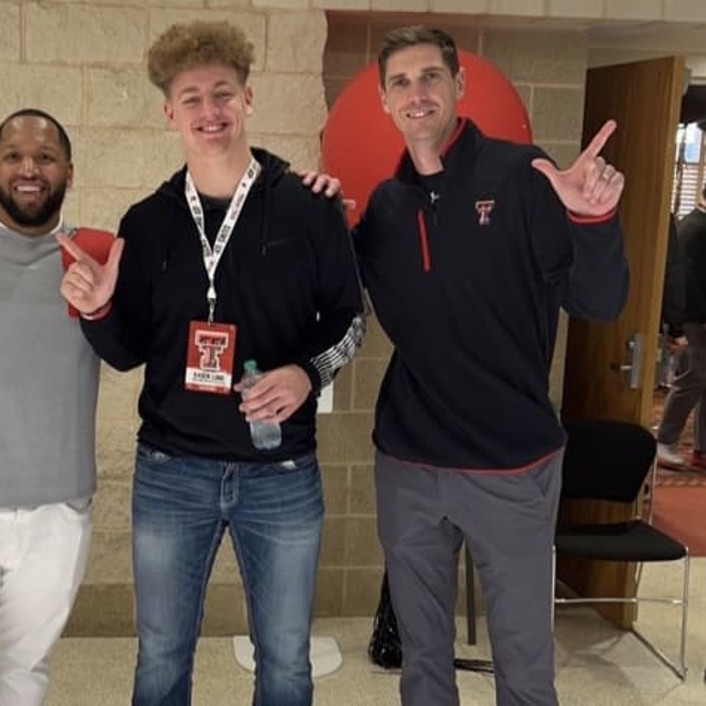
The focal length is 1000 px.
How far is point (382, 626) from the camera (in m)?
3.229
